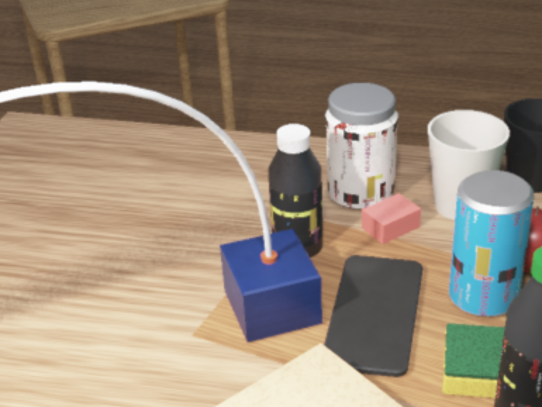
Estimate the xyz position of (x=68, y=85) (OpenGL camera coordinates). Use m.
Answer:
(-0.127, 0.074, -0.613)

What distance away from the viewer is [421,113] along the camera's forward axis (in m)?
2.653

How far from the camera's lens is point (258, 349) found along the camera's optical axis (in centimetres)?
82.3

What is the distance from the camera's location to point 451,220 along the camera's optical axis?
0.970 metres

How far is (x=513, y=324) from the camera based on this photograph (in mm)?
651

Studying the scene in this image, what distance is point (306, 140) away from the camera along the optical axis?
0.868 m

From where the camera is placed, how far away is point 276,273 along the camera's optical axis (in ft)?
2.683

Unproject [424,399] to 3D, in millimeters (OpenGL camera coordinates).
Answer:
(127, -162, -763)

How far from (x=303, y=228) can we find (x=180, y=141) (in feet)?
0.907

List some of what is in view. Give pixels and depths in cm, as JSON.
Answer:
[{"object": "phone", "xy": [375, 314], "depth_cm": 84.1}, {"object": "block", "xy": [390, 218], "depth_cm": 93.7}, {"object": "can", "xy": [489, 241], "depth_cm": 79.0}, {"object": "cup", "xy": [462, 161], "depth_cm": 91.6}]

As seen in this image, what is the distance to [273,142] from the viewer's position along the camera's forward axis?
111.5cm

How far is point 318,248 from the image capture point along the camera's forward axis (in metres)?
0.932
